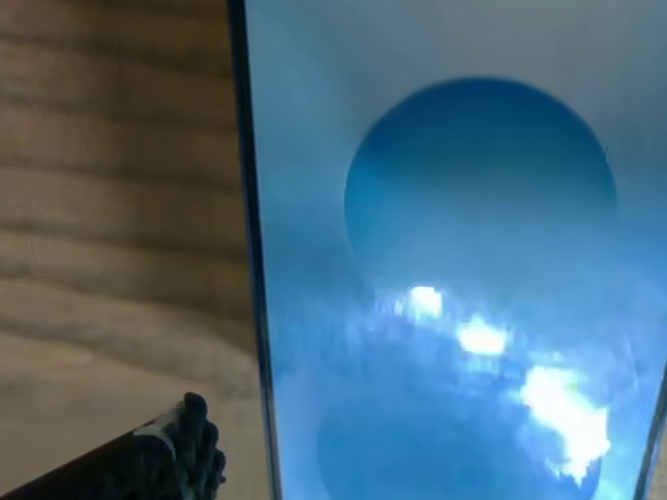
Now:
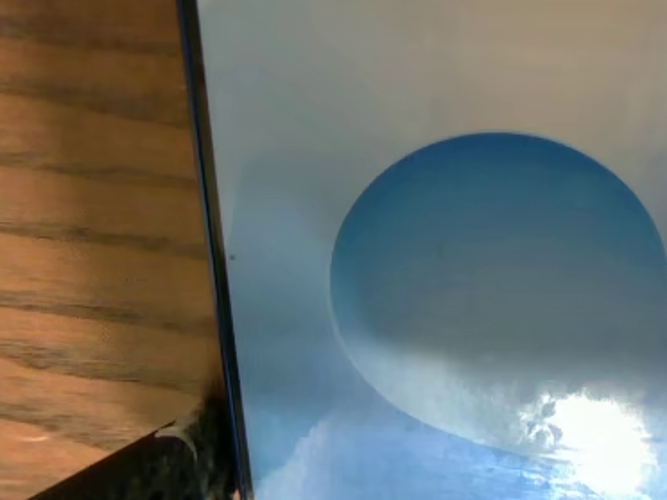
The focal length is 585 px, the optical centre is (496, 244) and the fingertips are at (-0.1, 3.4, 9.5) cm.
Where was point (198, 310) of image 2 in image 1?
[231, 238]
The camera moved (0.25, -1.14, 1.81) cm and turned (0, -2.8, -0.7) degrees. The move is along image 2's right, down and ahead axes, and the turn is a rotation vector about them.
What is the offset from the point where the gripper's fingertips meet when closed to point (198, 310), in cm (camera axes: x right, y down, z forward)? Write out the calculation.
Match in image 1: (231, 238)
Lens distortion: small
Corrected for the turn = (231, 238) rotated by (0, 2.8, 0.7) degrees = (265, 235)
Shift in y = 235 − 310 = -75 px
Pixels from centre = 235 − 244 = -9 px
Depth = (focal length × move down − pixels from centre × move ahead) ÷ shift = (585 × (-1.14) − (-9) × 1.81) ÷ (-75) = (-666.9 − (-16.29)) ÷ (-75) = -650.61 ÷ (-75) = 8.7 cm
Right of the camera = (x − centre x) × depth ÷ focal length = (198 − 496) × 8.7 ÷ 585 = -4.4 cm
Down from the camera = (y − centre y) × depth ÷ focal length = (310 − 244) × 8.7 ÷ 585 = 1.0 cm
Offset = (right, down, depth) − fingertips = (-4.4, 1.0, 8.7) − (-0.1, 3.4, 9.5) = (-4.3, -2.4, -0.8) cm
Between the fingers? no
